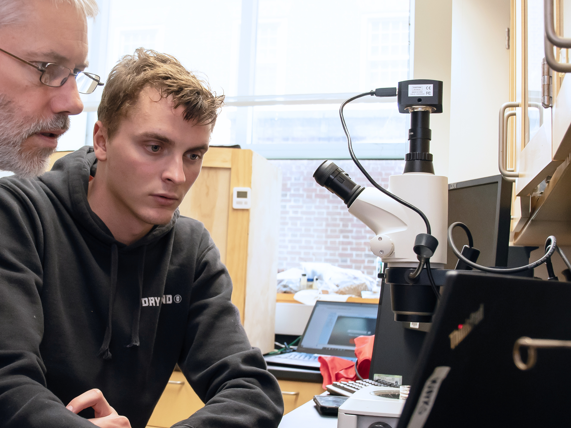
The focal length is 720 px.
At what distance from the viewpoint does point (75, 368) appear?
1267 millimetres

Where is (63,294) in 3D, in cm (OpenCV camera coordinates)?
(-41, 15, 129)

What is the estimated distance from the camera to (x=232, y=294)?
8.61ft

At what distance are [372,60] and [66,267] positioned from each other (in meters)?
2.82

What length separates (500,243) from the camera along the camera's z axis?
164 centimetres

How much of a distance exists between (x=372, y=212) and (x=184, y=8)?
304 centimetres

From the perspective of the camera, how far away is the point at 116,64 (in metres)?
1.50

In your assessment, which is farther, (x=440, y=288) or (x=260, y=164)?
(x=260, y=164)

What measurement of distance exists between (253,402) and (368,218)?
0.45 metres

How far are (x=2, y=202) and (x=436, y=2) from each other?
2.94 m

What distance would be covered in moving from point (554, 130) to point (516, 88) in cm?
84

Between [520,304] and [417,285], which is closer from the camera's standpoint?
[520,304]

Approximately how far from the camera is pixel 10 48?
1.06 meters

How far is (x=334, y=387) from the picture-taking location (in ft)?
5.95

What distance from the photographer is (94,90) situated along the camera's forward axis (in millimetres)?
1447

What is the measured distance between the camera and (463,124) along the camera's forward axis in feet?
9.37

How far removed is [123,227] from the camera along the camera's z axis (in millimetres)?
1408

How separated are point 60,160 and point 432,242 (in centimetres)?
73

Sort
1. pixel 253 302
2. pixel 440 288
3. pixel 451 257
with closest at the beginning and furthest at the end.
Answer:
pixel 440 288, pixel 451 257, pixel 253 302

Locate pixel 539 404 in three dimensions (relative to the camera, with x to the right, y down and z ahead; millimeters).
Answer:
(214, 163, 644)

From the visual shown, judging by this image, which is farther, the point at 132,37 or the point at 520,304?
the point at 132,37

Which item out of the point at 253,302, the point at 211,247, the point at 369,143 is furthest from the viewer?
the point at 369,143

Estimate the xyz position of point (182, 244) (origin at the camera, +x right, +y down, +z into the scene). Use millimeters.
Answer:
(-219, 66, 1512)
